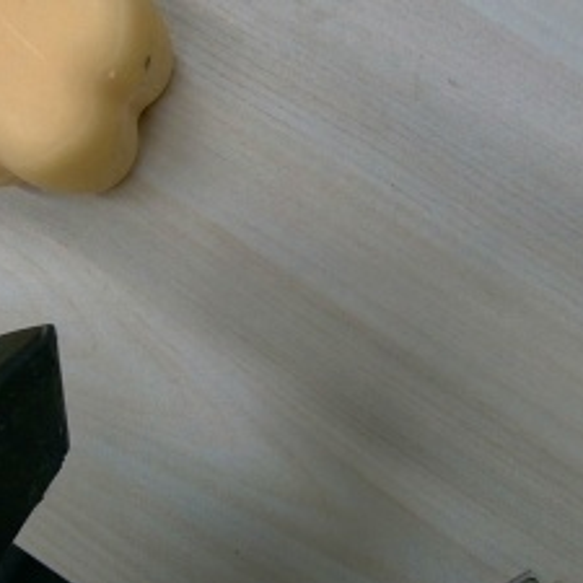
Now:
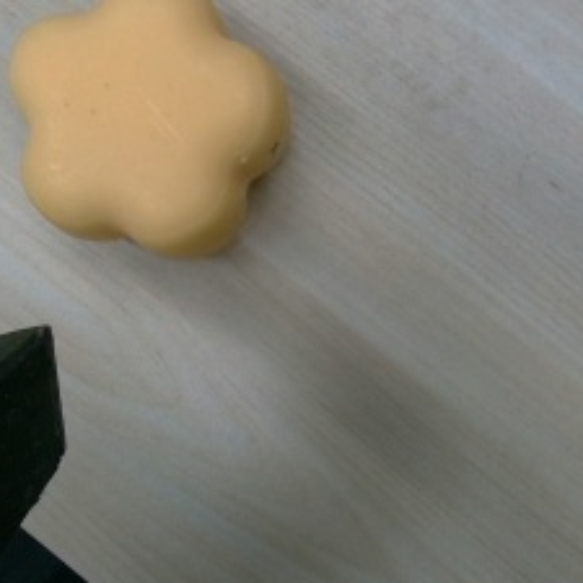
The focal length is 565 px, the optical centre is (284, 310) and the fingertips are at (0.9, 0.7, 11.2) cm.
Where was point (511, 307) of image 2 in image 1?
[423, 213]
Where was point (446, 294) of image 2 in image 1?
[355, 207]
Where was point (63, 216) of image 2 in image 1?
out of view
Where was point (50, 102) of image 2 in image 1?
out of view
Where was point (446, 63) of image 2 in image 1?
out of view
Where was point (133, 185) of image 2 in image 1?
out of view
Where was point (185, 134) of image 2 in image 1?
[44, 50]
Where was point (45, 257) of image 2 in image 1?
out of view
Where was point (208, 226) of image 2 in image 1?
[82, 145]
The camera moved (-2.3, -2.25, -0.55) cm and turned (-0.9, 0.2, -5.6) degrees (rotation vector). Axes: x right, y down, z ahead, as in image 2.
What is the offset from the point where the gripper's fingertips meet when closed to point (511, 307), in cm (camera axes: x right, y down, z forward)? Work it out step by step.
Same point in image 1: (423, 213)
Lens distortion: small
With the camera's turn undone = (423, 213) rotated by (0.9, -0.2, 5.6) degrees = (431, 218)
Shift in y = 218 − 307 = -89 px
Pixels from centre = 218 − 310 = -92 px
Depth = (focal length × move down − pixels from centre × move ahead) / shift = (565 × (-2.25) − (-92) × (-0.55)) / (-89) = (-1271.25 − 50.6) / (-89) = -1321.85 / (-89) = 14.9 cm
Right of the camera = (x − centre x) × depth / focal length = (511 − 284) × 14.9 / 565 = 6.0 cm
Down from the camera = (y − centre y) × depth / focal length = (307 − 310) × 14.9 / 565 = -0.1 cm
From the fingertips = (right, down, depth) − fingertips = (6.0, -0.1, 14.9) − (0.9, 0.7, 11.2) = (5.1, -0.8, 3.7) cm
Between the fingers? no
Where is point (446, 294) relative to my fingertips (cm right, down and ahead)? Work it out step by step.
Same point in image 1: (355, 207)
Lens distortion: small
With the camera's turn undone = (355, 207) rotated by (0.9, -0.2, 5.6) degrees = (363, 205)
Shift in y = 205 − 294 = -89 px
Pixels from centre = 205 − 310 = -105 px
Depth = (focal length × move down − pixels from centre × move ahead) / shift = (565 × (-2.25) − (-105) × (-0.55)) / (-89) = (-1271.25 − 57.75) / (-89) = -1329 / (-89) = 14.9 cm
Right of the camera = (x − centre x) × depth / focal length = (446 − 284) × 14.9 / 565 = 4.3 cm
Down from the camera = (y − centre y) × depth / focal length = (294 − 310) × 14.9 / 565 = -0.4 cm
From the fingertips = (right, down, depth) − fingertips = (4.3, -0.4, 14.9) − (0.9, 0.7, 11.2) = (3.4, -1.1, 3.7) cm
Between the fingers? no
